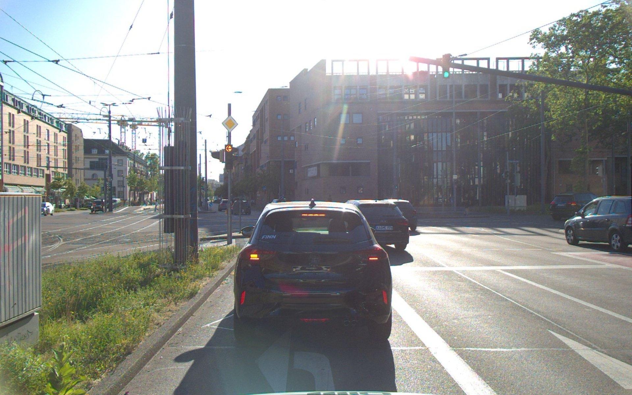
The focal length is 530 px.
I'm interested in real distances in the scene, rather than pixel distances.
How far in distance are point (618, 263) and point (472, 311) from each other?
24.0 ft

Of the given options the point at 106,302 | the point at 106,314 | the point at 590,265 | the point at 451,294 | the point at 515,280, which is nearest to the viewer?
the point at 106,314

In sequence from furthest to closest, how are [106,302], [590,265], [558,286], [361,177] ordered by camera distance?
[361,177]
[590,265]
[558,286]
[106,302]

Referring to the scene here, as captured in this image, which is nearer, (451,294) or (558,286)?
(451,294)

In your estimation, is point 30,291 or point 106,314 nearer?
point 30,291

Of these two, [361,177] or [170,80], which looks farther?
[361,177]

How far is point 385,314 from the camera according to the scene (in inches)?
210

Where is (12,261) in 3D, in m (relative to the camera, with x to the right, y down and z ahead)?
(-2.64, 0.55, 4.54)

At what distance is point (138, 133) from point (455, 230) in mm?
25040

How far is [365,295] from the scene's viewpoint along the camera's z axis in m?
5.34

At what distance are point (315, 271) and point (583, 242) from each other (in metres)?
15.8

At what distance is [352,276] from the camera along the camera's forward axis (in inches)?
207

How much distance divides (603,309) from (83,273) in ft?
31.6

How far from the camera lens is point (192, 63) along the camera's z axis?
10.9m

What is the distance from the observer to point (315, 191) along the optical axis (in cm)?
7853

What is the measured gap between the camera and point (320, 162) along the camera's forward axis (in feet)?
249

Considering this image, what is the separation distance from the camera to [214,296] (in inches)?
321

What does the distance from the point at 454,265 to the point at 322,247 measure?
770 centimetres

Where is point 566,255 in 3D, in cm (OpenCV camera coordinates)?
(666, 159, 1440)

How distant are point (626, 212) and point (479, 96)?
219 ft

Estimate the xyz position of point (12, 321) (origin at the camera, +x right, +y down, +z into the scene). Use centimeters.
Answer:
(-265, 104, 455)

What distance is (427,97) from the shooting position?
7484cm

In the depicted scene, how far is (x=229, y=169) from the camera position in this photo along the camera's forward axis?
17.8 m
